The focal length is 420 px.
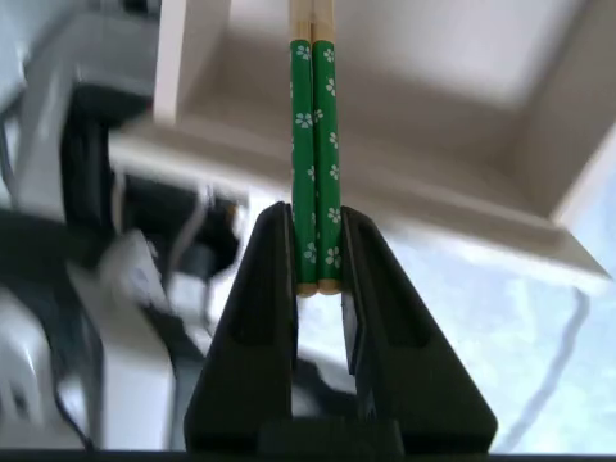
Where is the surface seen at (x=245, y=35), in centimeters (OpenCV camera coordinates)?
(-6.4, -20.0, 42.5)

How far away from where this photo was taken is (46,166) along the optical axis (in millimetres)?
659

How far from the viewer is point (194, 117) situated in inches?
14.58

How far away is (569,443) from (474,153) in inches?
46.91

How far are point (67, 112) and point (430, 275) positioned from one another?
0.780 metres

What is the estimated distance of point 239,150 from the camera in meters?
0.338

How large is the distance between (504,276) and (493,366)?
0.297 m

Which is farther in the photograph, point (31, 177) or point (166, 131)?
point (31, 177)

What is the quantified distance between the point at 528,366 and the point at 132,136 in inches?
43.51

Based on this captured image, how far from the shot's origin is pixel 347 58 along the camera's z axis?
0.428 m

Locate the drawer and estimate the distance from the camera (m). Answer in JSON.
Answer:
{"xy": [452, 77], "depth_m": 0.426}

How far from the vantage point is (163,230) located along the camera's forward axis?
2.825ft

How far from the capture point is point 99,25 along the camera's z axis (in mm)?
599

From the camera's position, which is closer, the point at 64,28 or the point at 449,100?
the point at 449,100

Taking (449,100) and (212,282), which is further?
(212,282)

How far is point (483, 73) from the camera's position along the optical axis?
1.379ft

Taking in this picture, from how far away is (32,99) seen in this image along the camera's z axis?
62.4 cm

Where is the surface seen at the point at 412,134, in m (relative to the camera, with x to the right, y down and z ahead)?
(0.110, -0.103, 0.454)
